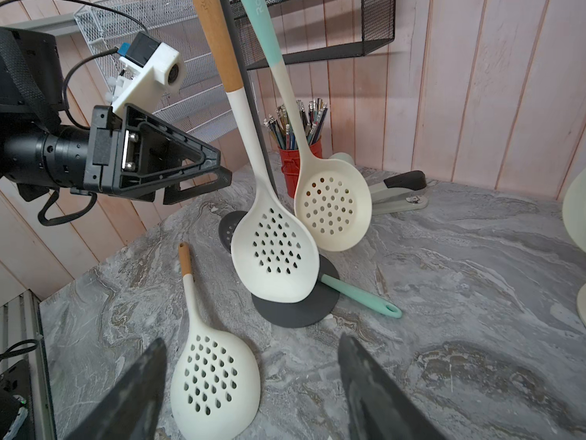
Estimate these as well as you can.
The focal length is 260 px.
In a straight line, how far is the pale slotted spoon at (215, 384) from the fingertips? No need to be exact. Around 25 centimeters.
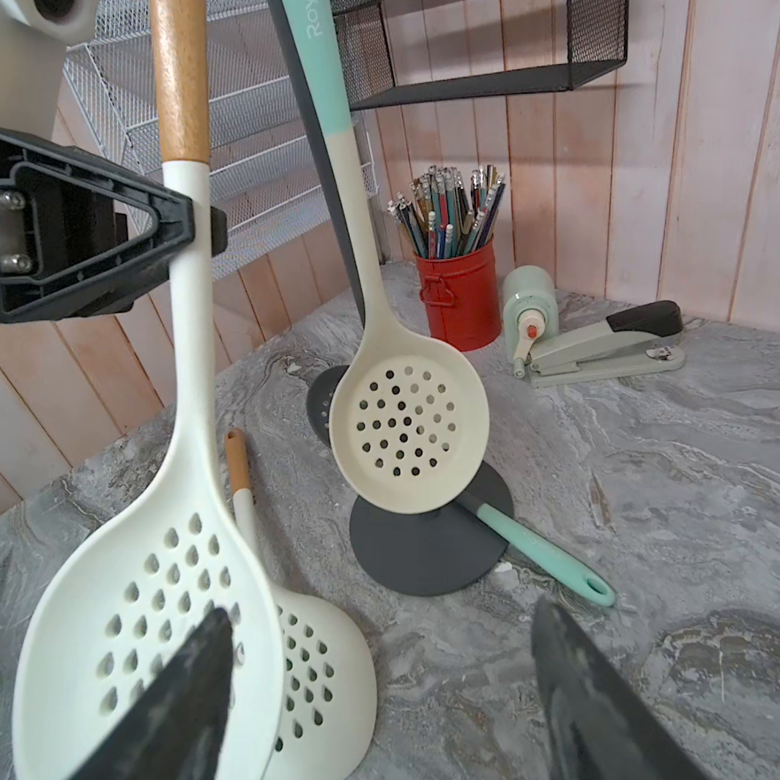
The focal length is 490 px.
In a straight line, how far is the mint-handled skimmer at (410, 413) from the fingertips? No need to be exact. Around 22 centimeters.
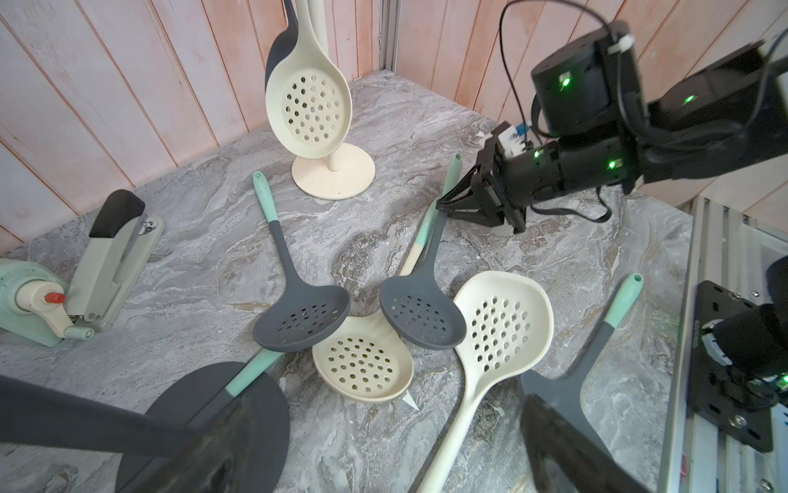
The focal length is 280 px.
In a straight line, how far is the stapler at (91, 296) from the fingertips? No need to be exact. Around 36 centimeters.
